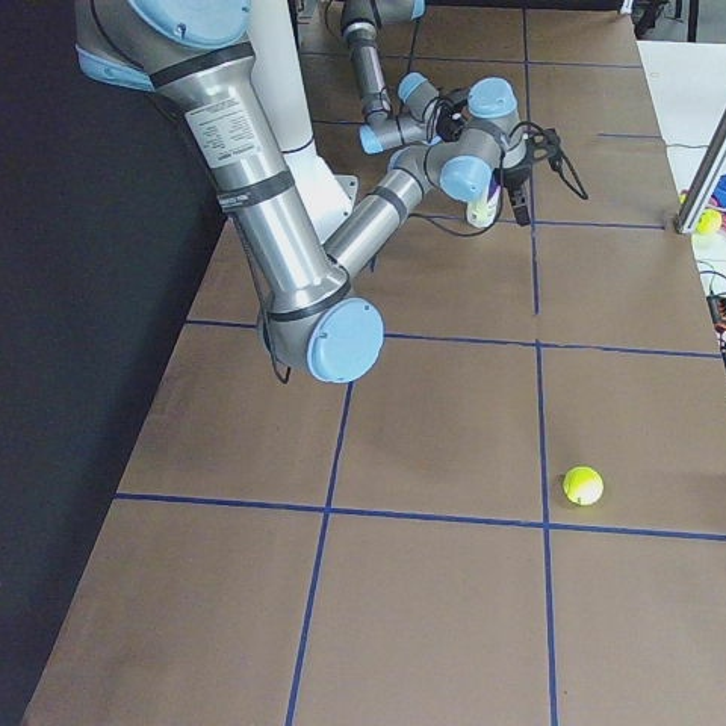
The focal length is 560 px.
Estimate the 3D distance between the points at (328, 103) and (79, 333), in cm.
110.9
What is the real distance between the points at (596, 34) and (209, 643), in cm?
222.6
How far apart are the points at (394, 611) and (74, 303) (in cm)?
78.2
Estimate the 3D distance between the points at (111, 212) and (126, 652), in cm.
79.0
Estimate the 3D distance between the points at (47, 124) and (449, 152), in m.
0.64
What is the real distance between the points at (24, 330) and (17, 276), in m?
0.09
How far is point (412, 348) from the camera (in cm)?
122.9
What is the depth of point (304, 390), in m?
1.16
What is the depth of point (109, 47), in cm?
62.4
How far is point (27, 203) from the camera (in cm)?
85.7
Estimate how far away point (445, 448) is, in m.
1.09
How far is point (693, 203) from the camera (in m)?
1.36
